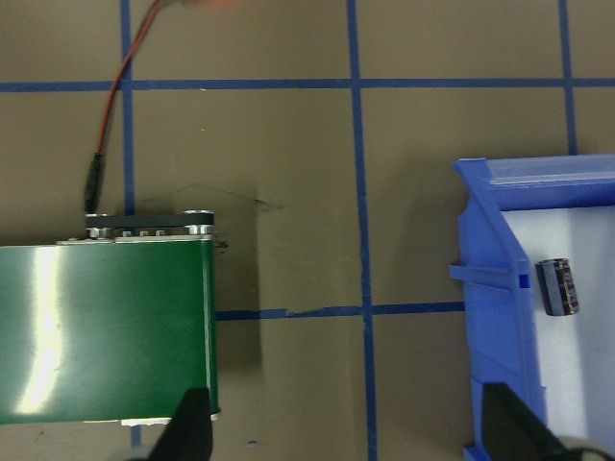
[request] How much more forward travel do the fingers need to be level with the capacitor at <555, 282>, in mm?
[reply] roughly 290 millimetres
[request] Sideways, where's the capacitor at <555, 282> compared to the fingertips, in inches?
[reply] 9.4 inches to the right
